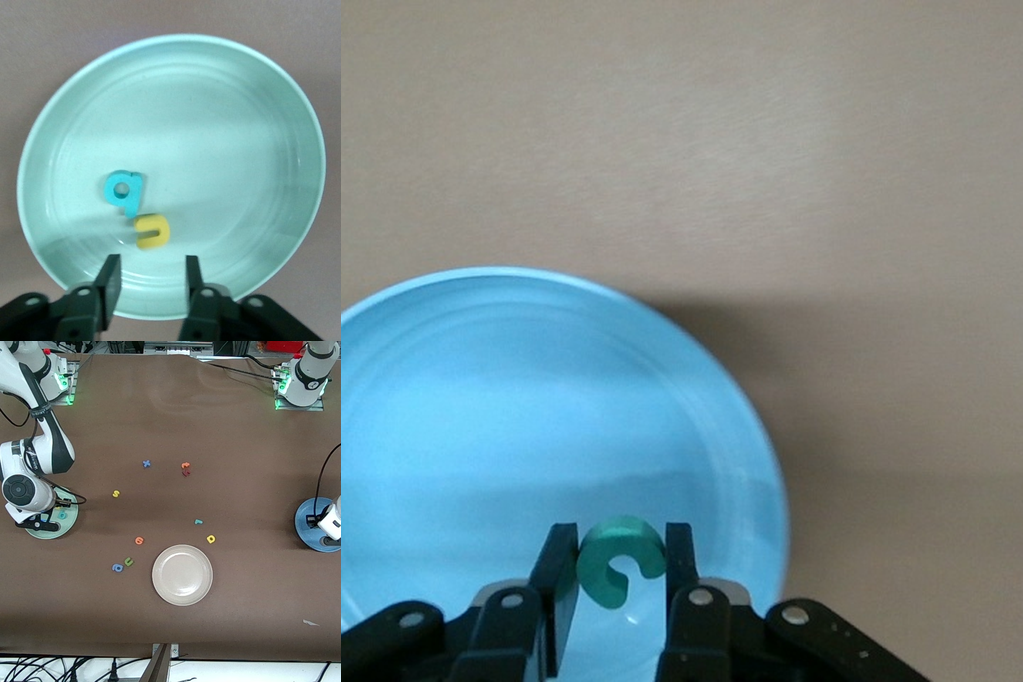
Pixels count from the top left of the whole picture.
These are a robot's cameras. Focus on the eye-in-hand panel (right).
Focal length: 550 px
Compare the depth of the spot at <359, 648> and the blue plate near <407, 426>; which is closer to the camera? The closer one is the spot at <359, 648>.
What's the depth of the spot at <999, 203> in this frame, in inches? 8.0 in or so.
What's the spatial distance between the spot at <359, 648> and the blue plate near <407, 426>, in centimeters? My estimate is 12.2 cm.
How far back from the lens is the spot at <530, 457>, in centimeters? It's about 20.9 cm away.
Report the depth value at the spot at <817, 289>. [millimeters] 207 mm, roughly.
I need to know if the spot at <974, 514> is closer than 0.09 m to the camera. nope
